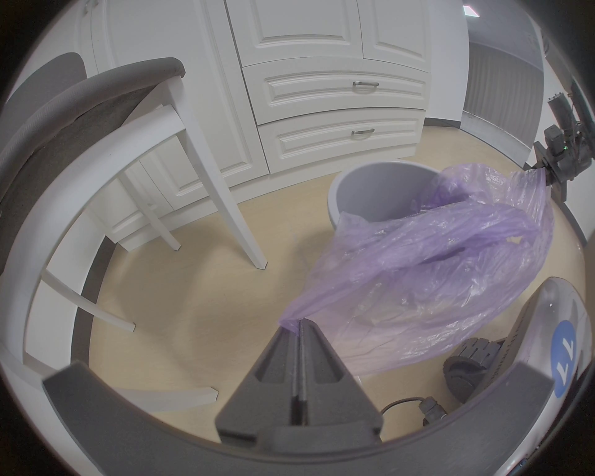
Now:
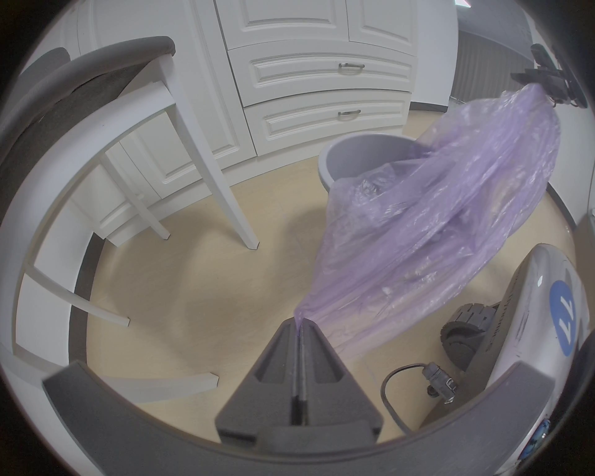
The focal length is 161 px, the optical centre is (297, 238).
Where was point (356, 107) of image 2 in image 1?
[370, 126]
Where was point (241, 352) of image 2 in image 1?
[242, 370]
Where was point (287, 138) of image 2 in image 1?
[300, 157]
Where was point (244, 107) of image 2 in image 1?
[257, 125]
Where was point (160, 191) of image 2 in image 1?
[173, 203]
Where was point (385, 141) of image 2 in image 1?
[398, 169]
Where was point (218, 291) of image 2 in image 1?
[223, 308]
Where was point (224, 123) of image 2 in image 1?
[238, 140]
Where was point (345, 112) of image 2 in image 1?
[358, 131]
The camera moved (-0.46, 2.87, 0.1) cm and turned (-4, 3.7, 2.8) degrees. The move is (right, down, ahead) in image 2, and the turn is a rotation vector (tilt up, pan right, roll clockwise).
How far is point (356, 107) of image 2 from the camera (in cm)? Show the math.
In image 1: (370, 126)
Lens distortion: too large to triangulate
Depth ≈ 51.4 cm
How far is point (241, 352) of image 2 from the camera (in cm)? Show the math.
In image 1: (242, 370)
Lens distortion: too large to triangulate
Depth ≈ 27.3 cm
